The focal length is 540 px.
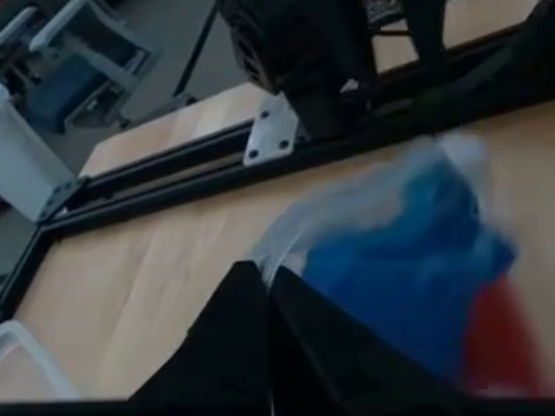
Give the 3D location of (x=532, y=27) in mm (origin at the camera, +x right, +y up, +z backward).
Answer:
(159, 114, -356)

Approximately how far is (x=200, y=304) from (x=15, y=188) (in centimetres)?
209.8

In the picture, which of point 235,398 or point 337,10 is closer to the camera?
point 235,398

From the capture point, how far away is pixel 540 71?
1.219 ft

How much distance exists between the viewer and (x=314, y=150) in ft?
1.465

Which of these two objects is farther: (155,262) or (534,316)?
(155,262)

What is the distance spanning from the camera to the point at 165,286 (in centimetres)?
45.3

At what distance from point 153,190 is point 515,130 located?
32.8cm

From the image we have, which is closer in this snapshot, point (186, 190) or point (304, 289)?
point (304, 289)

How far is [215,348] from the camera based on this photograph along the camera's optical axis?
0.071 metres

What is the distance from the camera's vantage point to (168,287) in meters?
0.449

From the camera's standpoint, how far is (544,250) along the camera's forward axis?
12.22 inches

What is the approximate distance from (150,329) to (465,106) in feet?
0.952

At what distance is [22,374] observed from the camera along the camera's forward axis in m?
0.472

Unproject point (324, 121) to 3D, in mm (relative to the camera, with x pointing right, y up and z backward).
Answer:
(35, 68, -430)

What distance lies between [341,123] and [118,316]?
0.247 metres

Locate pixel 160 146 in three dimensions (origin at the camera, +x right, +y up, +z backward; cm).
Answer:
(-13.8, 7.2, -62.4)

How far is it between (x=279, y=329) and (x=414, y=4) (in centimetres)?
10.8

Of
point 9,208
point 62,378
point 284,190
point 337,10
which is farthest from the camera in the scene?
point 9,208

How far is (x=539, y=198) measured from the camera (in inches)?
13.12

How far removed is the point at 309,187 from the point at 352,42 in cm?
28.5

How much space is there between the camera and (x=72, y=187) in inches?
24.76

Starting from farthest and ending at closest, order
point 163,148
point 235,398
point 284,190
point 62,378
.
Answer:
point 163,148 > point 284,190 > point 62,378 > point 235,398
